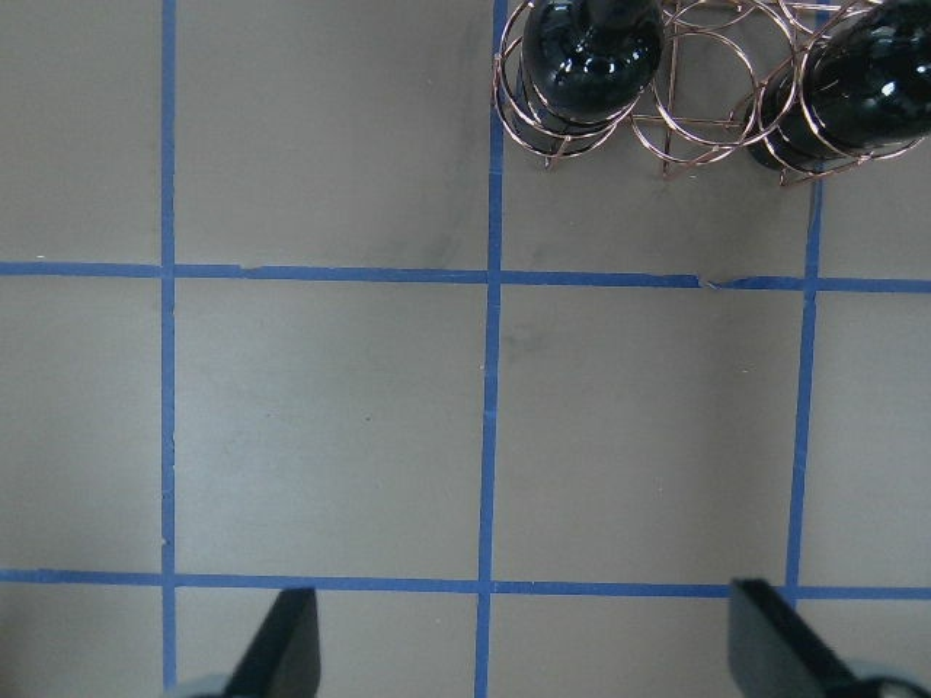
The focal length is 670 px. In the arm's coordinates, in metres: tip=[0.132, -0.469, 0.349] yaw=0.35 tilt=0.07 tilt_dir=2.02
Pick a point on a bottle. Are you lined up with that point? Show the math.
Bottle: at (589, 51)
Going straight down, the gripper lands at: (490, 416)
Gap right in the picture: about 0.047 m
Gap up in the picture: about 0.195 m
Picture right, in the arm's axes = (cos(yaw), sin(yaw)) = (cos(0.35), sin(0.35)) = (0.939, 0.343)
Picture up, in the arm's axes = (-sin(yaw), cos(yaw)) = (-0.343, 0.939)
Move = gap right * picture right + gap up * picture up = 0.047 * (0.939, 0.343) + 0.195 * (-0.343, 0.939) = (-0.023, 0.199) m
New position = tip + move = (0.132, -0.469) + (-0.023, 0.199) = (0.109, -0.270) m
Distance to move = sqrt((-0.023)^2 + 0.199^2) = 0.200 m
Lined up (within 0.02 m)? 0.200 >= 0.02, so no
